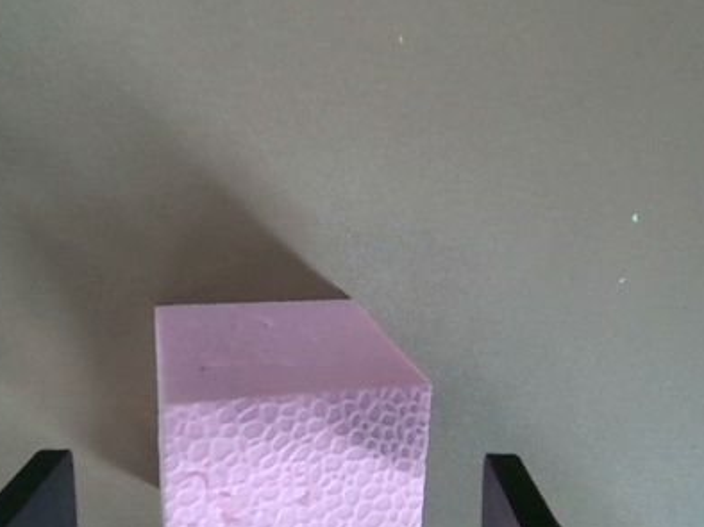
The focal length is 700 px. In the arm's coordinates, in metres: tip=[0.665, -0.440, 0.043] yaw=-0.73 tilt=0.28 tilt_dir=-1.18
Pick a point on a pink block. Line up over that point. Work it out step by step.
Pink block: pixel (293, 409)
Where the gripper would land: (278, 492)
Error right in the image ~ 0.002 m
Error up in the image ~ 0.028 m
Image right, in the arm's axes = (cos(yaw), sin(yaw)) = (cos(-0.73), sin(-0.73)) = (0.745, -0.667)
Image up, in the arm's axes = (-sin(yaw), cos(yaw)) = (0.667, 0.745)
Move = error right * image right + error up * image up = 0.002 * (0.745, -0.667) + 0.028 * (0.667, 0.745) = (0.020, 0.020) m
Target = tip + move = (0.665, -0.440) + (0.020, 0.020) = (0.685, -0.420) m
Distance to move = sqrt(0.020**2 + 0.020**2) = 0.028 m
Lined up before the move (within 0.02 m)? 0.028 >= 0.02, so no
